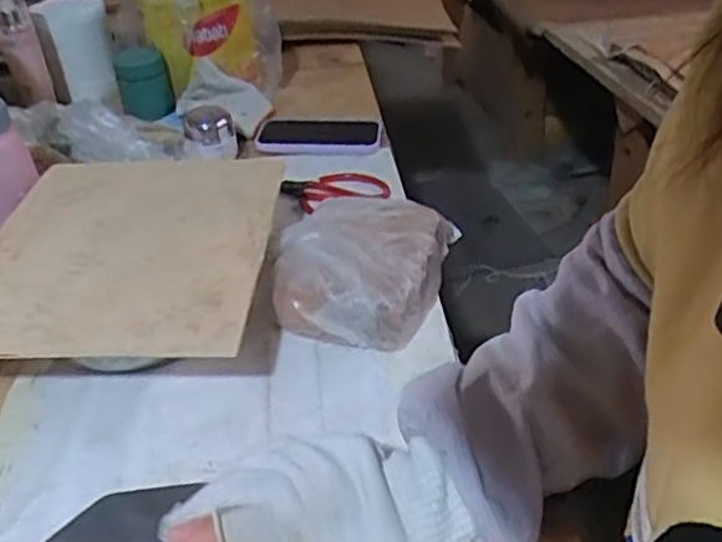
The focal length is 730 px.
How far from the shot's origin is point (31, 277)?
1.884 ft

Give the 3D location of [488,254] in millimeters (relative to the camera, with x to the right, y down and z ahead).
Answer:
(345, -45, 1974)

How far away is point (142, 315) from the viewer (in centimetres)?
53.5

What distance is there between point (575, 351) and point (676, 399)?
120mm

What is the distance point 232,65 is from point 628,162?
0.928 metres

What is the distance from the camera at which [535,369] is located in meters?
0.407

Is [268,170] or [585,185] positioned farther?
[585,185]

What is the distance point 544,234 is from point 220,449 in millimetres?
1659

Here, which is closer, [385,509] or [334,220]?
[385,509]

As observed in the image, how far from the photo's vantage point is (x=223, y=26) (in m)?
0.962

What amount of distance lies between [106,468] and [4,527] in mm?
72

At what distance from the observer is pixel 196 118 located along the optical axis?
881 mm

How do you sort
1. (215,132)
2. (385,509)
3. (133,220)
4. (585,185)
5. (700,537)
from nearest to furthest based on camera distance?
(700,537) < (385,509) < (133,220) < (215,132) < (585,185)

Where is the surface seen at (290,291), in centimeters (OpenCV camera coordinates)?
(-5.8, 1.7, 60.0)

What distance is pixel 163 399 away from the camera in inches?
22.39

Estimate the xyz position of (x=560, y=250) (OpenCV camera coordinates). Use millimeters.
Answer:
(560, -58, 2045)

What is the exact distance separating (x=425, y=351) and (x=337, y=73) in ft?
2.154

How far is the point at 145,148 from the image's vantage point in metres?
0.849

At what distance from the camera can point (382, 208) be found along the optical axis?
2.275ft

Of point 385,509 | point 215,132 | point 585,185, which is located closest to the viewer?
point 385,509

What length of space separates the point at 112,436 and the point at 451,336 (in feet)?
0.928

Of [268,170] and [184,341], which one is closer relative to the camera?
[184,341]

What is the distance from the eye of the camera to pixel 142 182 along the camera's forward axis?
0.704 metres
